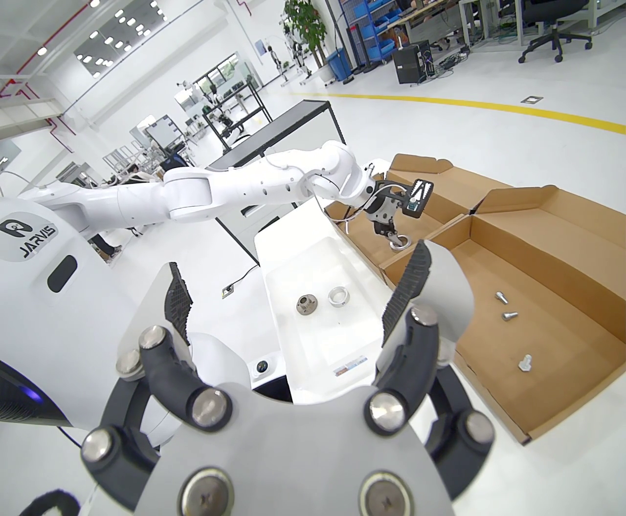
> What's the distance to point column 432, row 146 from the camera position? Tell me briefly.
2.06 m from the camera.
> What's the distance to point column 166, row 239 from the camera position? Tell me briefly.
3.96 m from the camera.
> What's the distance to point column 119, row 122 from the camera position? Tell me briefly.
4.70 m from the camera.
> What's the distance to point column 483, row 123 from the camera position? Tell me briefly.
1.90 m from the camera.
